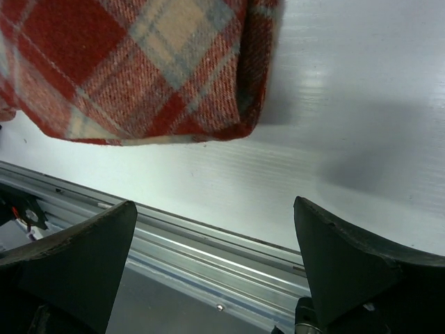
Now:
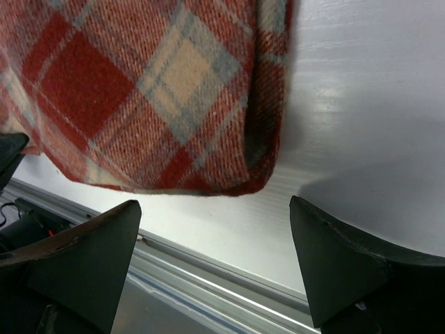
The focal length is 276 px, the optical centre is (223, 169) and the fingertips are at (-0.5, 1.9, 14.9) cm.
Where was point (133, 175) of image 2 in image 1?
[123, 123]
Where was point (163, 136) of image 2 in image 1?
[156, 82]
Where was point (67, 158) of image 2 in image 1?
[47, 111]
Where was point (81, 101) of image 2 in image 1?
[69, 45]
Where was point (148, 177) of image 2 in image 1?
[139, 124]
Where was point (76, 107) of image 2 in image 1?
[64, 51]
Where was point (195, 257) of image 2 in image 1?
[173, 223]
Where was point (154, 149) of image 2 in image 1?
[146, 95]
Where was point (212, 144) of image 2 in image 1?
[206, 89]
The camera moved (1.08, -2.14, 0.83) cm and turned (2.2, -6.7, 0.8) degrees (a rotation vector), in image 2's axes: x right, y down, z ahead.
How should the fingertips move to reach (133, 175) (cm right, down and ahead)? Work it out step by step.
Match in image 1: (123, 123)
Lens distortion: small
Without the rotation = (123, 123) rotated by (-2.2, 6.7, -0.8) degrees = (158, 136)
Shift in y = 136 - 175 = -39 px
Pixels from centre = 136 - 169 = -33 px
Depth = (focal length * move down - pixels from centre * move ahead) / shift = (276 * (-2.14) - (-33) * 0.83) / (-39) = (-590.64 - (-27.39)) / (-39) = -563.25 / (-39) = 14.4 cm
Right of the camera = (x - centre x) * depth / focal length = (133 - 223) * 14.4 / 276 = -4.7 cm
Down from the camera = (y - centre y) * depth / focal length = (175 - 169) * 14.4 / 276 = 0.3 cm
Offset = (right, down, depth) - fingertips = (-4.7, 0.3, 14.4) - (-0.5, 1.9, 14.9) = (-4.2, -1.6, -0.5) cm
Between the fingers? maybe
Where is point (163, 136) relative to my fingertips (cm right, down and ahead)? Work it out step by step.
Match in image 1: (156, 82)
Lens distortion: small
Without the rotation = (156, 82) rotated by (-2.2, 6.7, -0.8) degrees = (189, 96)
Shift in y = 96 - 136 = -40 px
Pixels from centre = 96 - 169 = -73 px
Depth = (focal length * move down - pixels from centre * move ahead) / shift = (276 * (-2.14) - (-73) * 0.83) / (-40) = (-590.64 - (-60.59)) / (-40) = -530.05 / (-40) = 13.3 cm
Right of the camera = (x - centre x) * depth / focal length = (163 - 223) * 13.3 / 276 = -2.9 cm
Down from the camera = (y - centre y) * depth / focal length = (136 - 169) * 13.3 / 276 = -1.6 cm
Offset = (right, down, depth) - fingertips = (-2.9, -1.6, 13.3) - (-0.5, 1.9, 14.9) = (-2.4, -3.5, -1.6) cm
Between the fingers? no
